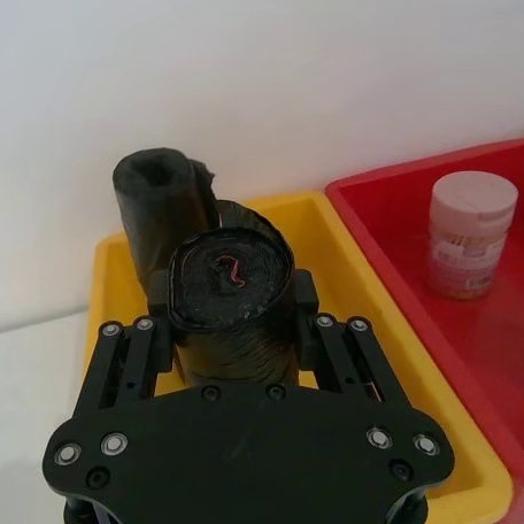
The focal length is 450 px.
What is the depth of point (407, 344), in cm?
23.6
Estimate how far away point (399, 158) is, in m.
0.381
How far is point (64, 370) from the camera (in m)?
0.352
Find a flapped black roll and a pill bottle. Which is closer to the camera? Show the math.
Flapped black roll: pixel (231, 276), depth ≈ 16.8 cm
Pill bottle: pixel (474, 202), depth ≈ 30.2 cm
Depths: 16.8 < 30.2
Answer: flapped black roll
